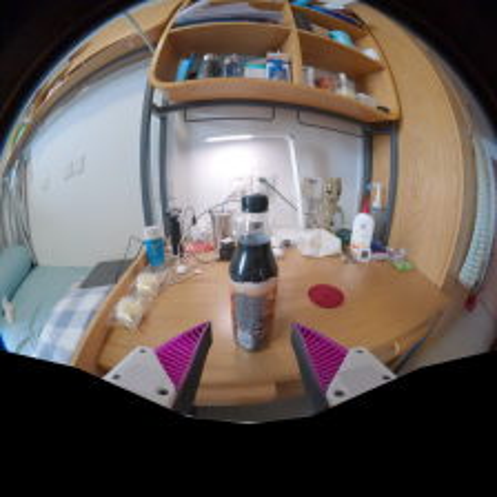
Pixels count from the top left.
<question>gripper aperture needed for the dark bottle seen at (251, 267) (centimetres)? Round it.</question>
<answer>Close to 6 cm.</answer>
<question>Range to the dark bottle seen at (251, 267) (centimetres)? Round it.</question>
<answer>Somewhere near 23 cm.</answer>
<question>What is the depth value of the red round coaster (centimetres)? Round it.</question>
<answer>Somewhere near 42 cm.</answer>
